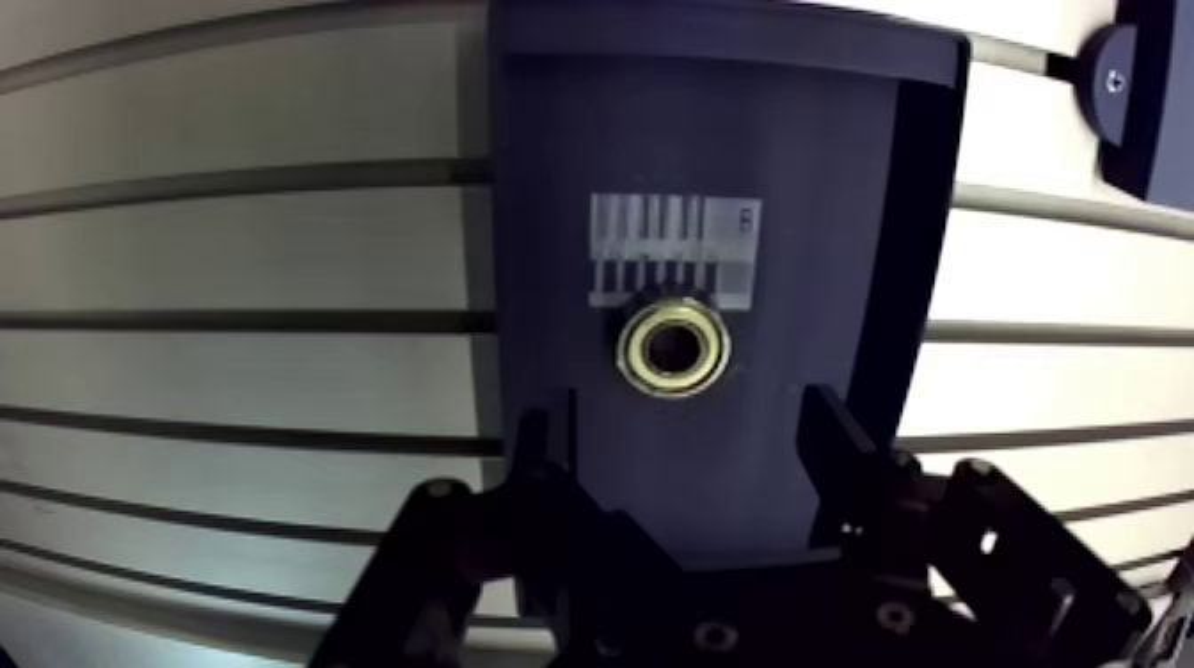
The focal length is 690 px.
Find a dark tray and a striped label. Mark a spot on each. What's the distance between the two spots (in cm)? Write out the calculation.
Dark tray: pixel (532, 176), depth ≈ 19.0 cm
Striped label: pixel (676, 249), depth ≈ 20.0 cm
Offset across the image ≈ 4.7 cm
Depth offset = 20.0 - 19.0 = 1.0 cm
Straight-line distance = √(offset across the image² + depth offset²) = √(4.7² + 1.0²) = 4.8 cm
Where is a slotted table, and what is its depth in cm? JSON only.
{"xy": [231, 249], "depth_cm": 20.9}
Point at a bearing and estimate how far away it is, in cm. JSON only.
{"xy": [672, 350], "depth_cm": 20.9}
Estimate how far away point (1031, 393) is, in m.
0.230
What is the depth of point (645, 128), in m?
0.184
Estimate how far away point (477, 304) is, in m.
0.217
